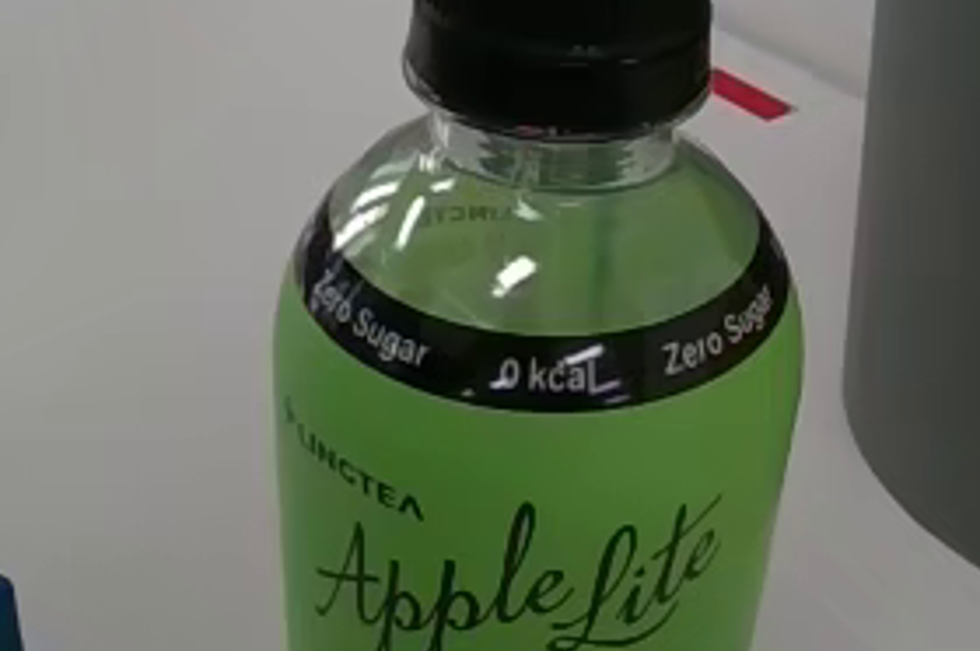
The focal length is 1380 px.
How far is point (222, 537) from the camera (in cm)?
33.8
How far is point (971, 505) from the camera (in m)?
0.339
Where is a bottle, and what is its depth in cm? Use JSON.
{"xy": [533, 414], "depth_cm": 13.7}
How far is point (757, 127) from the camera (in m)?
0.538
